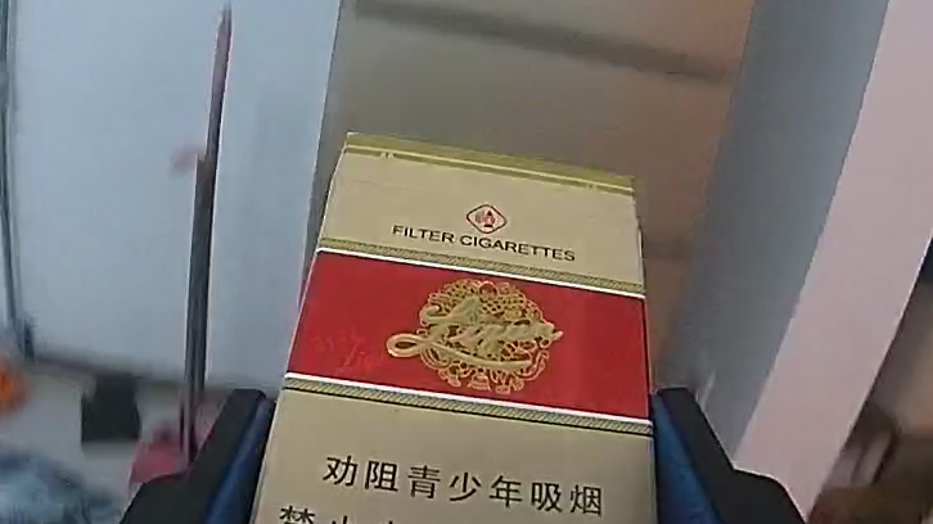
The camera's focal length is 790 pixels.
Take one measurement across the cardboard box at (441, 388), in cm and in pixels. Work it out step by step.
Real size ≈ 5.1 cm
Edge pixels: (284, 382), (646, 398)
Size in the image = √((646 − 284)² + (398 − 382)²) = 362 px
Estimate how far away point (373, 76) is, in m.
0.958
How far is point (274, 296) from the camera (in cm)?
159.7
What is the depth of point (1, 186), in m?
1.460
